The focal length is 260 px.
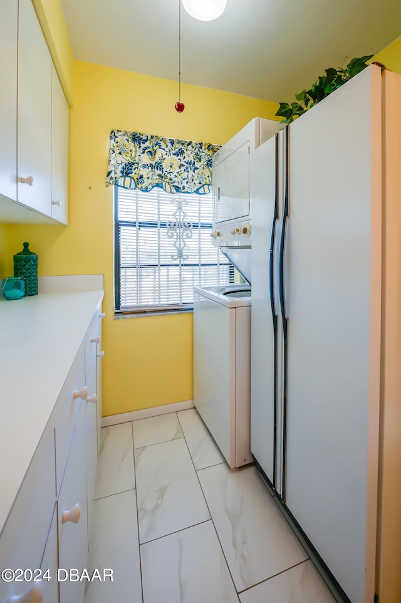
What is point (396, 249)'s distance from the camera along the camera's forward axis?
2.71 feet

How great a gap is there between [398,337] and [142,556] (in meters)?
1.38

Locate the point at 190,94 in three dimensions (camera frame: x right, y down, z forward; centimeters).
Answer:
(-8, -167, 209)

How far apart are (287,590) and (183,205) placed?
7.68 feet

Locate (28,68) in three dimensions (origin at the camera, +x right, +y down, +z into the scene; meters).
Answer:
(-0.71, -0.97, 1.08)

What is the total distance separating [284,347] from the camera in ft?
4.00

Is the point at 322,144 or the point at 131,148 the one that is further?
the point at 131,148

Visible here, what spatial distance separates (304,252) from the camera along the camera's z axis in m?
1.08

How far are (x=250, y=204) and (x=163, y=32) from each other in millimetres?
1176

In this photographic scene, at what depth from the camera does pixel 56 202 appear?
4.89 feet

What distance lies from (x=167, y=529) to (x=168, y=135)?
255 centimetres

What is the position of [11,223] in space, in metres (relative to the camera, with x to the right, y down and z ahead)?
(-1.26, -0.52, 1.74)

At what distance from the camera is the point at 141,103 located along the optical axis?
1.97 metres

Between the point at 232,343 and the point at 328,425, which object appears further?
the point at 232,343

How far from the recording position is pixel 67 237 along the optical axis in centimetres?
189

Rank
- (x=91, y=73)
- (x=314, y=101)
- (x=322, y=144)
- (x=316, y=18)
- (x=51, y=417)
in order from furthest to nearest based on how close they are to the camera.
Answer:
(x=91, y=73) → (x=316, y=18) → (x=314, y=101) → (x=322, y=144) → (x=51, y=417)

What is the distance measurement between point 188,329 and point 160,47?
2.00m

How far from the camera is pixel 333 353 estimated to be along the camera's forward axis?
0.96 meters

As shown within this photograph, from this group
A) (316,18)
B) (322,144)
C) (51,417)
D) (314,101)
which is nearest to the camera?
(51,417)

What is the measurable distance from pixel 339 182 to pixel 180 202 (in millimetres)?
1500

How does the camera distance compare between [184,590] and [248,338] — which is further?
[248,338]

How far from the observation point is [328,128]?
94 cm

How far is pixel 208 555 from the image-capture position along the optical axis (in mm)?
1147
